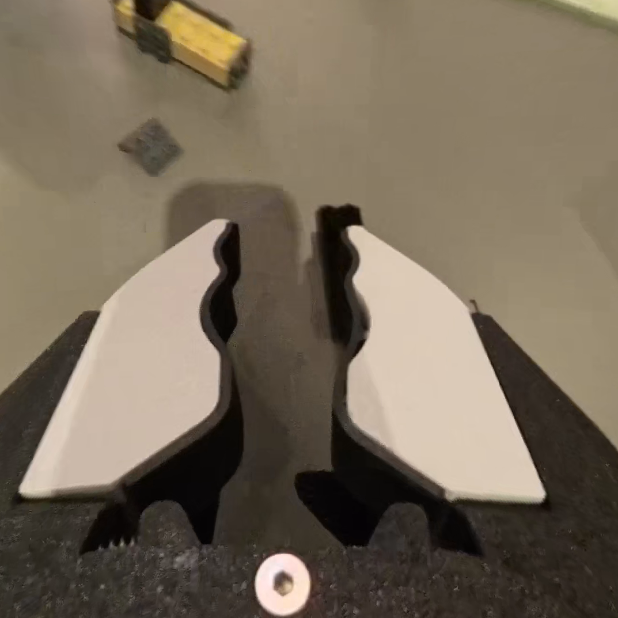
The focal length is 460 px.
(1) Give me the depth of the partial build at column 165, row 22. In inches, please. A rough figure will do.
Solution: 6 in.
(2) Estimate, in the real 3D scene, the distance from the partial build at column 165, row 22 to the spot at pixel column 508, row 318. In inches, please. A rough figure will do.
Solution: 7 in.
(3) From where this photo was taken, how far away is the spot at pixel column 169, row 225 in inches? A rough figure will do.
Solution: 6 in.
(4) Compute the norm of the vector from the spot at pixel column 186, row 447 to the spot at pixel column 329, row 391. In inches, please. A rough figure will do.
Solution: 4 in.
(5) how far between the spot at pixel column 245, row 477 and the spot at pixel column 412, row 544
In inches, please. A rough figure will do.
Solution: 4 in.
